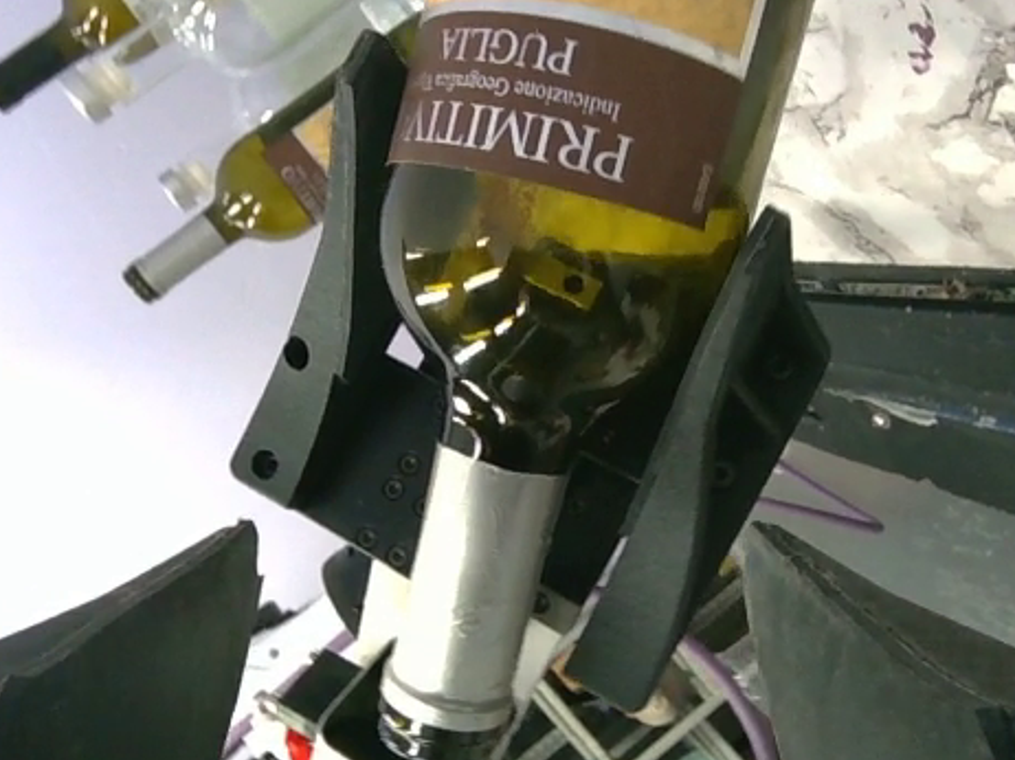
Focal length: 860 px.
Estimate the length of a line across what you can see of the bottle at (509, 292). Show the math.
True size ≈ 6.1 cm
Opposite edges: (385, 258), (692, 343)
Apparent size = √((692 − 385)² + (343 − 258)²) = 319 px
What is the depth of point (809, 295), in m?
0.457
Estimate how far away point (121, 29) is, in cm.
60.0
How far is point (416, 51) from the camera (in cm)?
16.0
